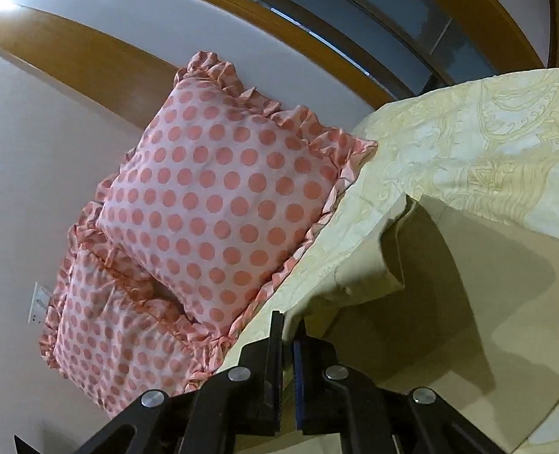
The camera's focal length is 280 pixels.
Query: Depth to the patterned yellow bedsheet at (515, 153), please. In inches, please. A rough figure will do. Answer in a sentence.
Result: Along the camera's viewing axis, the patterned yellow bedsheet at (515, 153) is 5in out.
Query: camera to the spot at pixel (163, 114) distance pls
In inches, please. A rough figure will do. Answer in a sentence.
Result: The depth at the spot at pixel (163, 114) is 18in.
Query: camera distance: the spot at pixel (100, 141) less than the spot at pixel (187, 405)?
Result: nope
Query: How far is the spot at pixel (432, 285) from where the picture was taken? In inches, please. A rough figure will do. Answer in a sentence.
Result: Along the camera's viewing axis, the spot at pixel (432, 285) is 6in out.
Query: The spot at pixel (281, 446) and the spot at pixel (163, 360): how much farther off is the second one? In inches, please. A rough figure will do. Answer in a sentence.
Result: From the camera, the spot at pixel (163, 360) is more distant than the spot at pixel (281, 446) by 13in.
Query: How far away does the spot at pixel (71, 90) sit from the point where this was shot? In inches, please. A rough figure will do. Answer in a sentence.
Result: In this image, the depth of the spot at pixel (71, 90) is roughly 19in.
